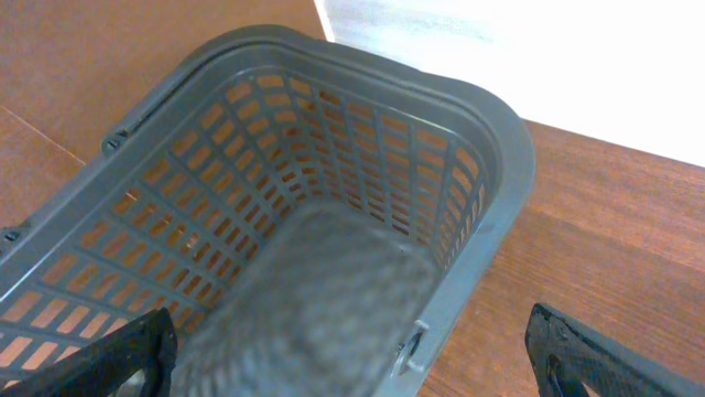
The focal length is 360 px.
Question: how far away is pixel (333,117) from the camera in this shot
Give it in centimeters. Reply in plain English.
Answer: The distance from the camera to pixel (333,117) is 35.2 centimeters.

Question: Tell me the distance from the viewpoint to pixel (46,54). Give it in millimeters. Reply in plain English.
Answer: In camera coordinates, pixel (46,54) has a depth of 334 millimeters.

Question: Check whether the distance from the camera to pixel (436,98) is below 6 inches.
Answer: no

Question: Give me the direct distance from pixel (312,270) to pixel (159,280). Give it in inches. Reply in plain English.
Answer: The Euclidean distance from pixel (312,270) to pixel (159,280) measures 7.2 inches.

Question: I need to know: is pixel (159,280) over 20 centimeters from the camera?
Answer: yes

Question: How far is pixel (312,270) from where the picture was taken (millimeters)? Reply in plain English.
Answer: In this image, the depth of pixel (312,270) is roughly 480 millimeters.

